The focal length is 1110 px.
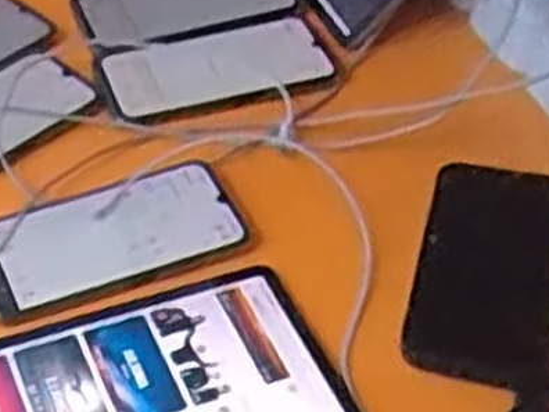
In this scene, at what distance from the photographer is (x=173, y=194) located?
2.354ft

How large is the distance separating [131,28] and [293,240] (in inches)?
9.17

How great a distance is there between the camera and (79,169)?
0.747 m

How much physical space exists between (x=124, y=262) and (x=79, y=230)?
1.49 inches

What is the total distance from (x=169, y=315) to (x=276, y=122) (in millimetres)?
180

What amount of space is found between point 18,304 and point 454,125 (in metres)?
0.302

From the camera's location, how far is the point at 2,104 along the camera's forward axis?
76.8cm

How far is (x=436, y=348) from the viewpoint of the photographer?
66.9cm

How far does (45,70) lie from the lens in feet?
2.625

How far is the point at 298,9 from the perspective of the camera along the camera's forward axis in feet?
2.849

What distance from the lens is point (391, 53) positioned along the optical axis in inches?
33.95

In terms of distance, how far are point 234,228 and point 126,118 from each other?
0.127m

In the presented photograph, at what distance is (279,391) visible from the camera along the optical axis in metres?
0.637

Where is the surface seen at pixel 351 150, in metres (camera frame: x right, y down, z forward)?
(0.050, -0.037, 0.769)

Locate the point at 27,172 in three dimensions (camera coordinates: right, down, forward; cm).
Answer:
(-16.7, -2.2, 74.2)

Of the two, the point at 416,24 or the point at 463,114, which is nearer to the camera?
the point at 463,114

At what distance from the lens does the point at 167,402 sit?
626 millimetres

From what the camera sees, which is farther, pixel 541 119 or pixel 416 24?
pixel 416 24

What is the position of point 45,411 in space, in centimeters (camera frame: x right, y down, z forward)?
(-12.7, 11.5, 61.4)
